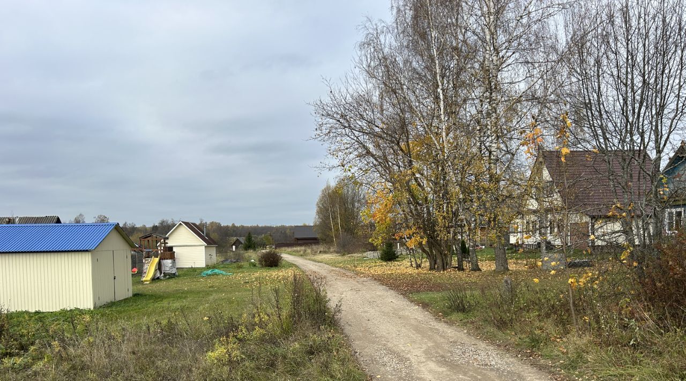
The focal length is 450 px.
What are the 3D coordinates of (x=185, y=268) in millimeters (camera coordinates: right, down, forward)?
(-14167, 6951, 40625)

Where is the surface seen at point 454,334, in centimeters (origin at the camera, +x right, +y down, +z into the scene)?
(201, 258, 816)

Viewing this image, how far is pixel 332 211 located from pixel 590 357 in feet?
189

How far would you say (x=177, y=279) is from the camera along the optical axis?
27.8m

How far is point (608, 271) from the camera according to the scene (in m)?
7.43

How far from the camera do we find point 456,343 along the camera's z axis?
296 inches

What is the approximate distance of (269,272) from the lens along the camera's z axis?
26578 millimetres

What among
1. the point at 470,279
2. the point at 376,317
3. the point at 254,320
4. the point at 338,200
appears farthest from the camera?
the point at 338,200

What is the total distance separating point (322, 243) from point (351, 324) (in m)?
57.5

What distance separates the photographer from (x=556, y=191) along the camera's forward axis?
9336 millimetres

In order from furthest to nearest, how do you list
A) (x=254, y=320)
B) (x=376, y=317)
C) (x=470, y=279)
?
1. (x=470, y=279)
2. (x=376, y=317)
3. (x=254, y=320)

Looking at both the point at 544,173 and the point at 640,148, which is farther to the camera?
the point at 544,173

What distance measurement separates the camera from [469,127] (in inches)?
634

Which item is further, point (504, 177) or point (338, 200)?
point (338, 200)

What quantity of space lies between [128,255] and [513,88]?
1650 cm

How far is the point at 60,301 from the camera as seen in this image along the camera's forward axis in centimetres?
1521

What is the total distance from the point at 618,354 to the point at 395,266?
1865 centimetres

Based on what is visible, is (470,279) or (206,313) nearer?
(206,313)

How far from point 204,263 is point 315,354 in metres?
36.4

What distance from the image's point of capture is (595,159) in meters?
9.81

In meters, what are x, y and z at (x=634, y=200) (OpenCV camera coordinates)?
(5.89, 0.20, 9.14)

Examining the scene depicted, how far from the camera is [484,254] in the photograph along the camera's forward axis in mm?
31281

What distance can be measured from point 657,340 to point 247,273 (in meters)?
24.6
